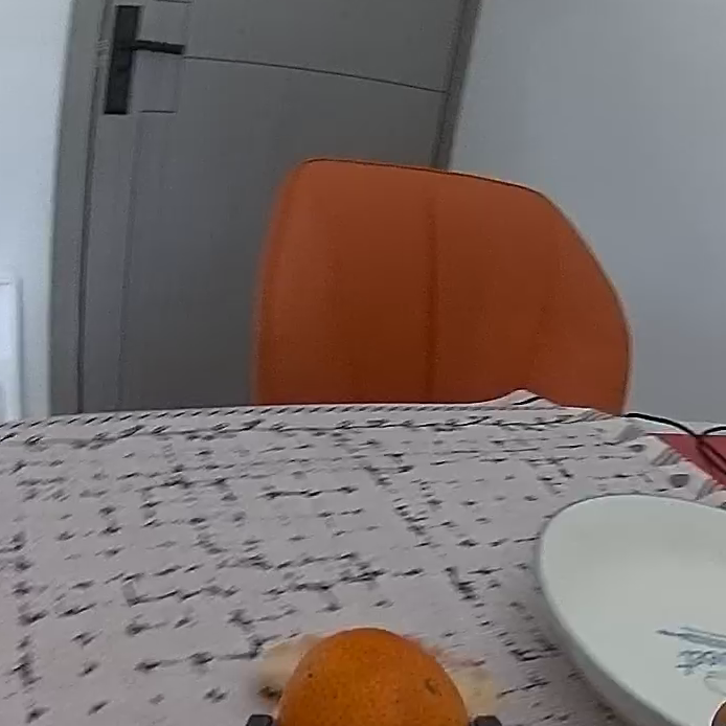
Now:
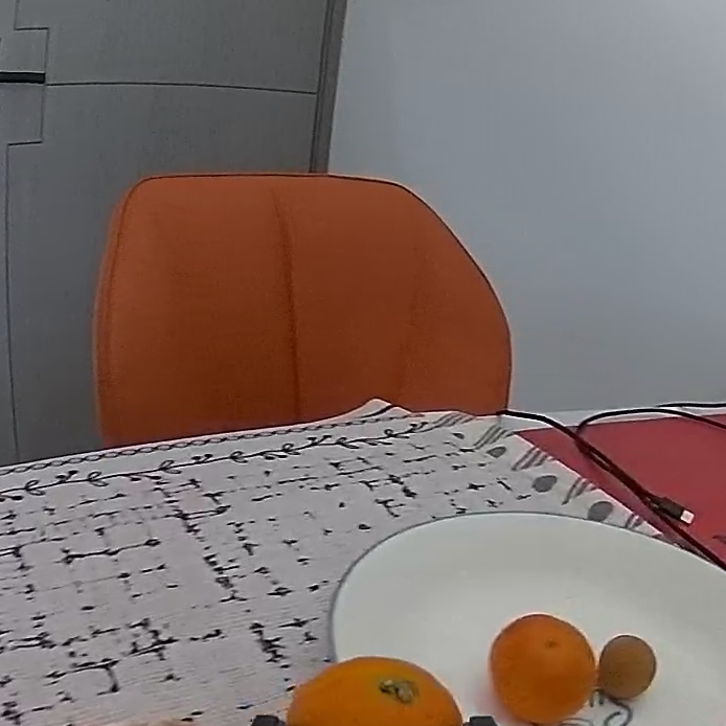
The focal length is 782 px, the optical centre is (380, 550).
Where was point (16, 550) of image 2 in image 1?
[219, 482]
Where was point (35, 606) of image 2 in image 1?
[245, 532]
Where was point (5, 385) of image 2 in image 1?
[117, 343]
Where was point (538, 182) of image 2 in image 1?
[659, 202]
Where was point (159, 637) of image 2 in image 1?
[366, 569]
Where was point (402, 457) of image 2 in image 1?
[555, 443]
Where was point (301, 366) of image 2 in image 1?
[437, 350]
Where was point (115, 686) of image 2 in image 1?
[332, 607]
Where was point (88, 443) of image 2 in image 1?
[192, 407]
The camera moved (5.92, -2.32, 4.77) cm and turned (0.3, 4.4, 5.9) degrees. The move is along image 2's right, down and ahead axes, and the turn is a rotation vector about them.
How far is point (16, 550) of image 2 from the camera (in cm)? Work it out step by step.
Match in image 1: (219, 482)
Lens distortion: too large to triangulate
Estimated depth ≈ 35.7 cm
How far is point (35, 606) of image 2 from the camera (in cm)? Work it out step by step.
Match in image 1: (245, 532)
Lens distortion: too large to triangulate
Estimated depth ≈ 32.4 cm
